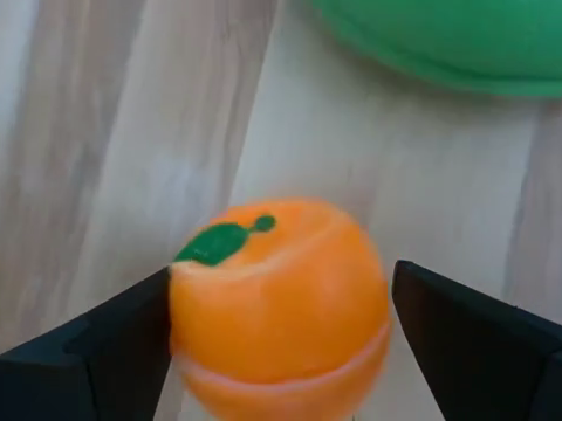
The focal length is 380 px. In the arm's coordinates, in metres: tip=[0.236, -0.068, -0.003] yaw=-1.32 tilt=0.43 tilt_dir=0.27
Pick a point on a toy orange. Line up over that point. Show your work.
Toy orange: pixel (279, 287)
Spot straight below the gripper: (286, 280)
Offset right in the picture: about -0.003 m
Offset up in the picture: about 0.002 m
Picture right, in the arm's axes = (cos(yaw), sin(yaw)) = (cos(-1.32), sin(-1.32)) = (0.248, -0.969)
Picture up, in the arm's axes = (-sin(yaw), cos(yaw)) = (0.969, 0.248)
Move = offset right * picture right + offset up * picture up = -0.003 * (0.248, -0.969) + 0.002 * (0.969, 0.248) = (0.001, 0.003) m
Target = tip + move = (0.236, -0.068) + (0.001, 0.003) = (0.237, -0.065) m
Distance to move = sqrt(0.001^2 + 0.003^2) = 0.003 m
Lined up to begin with (within 0.02 m)? 0.003 < 0.02, so yes
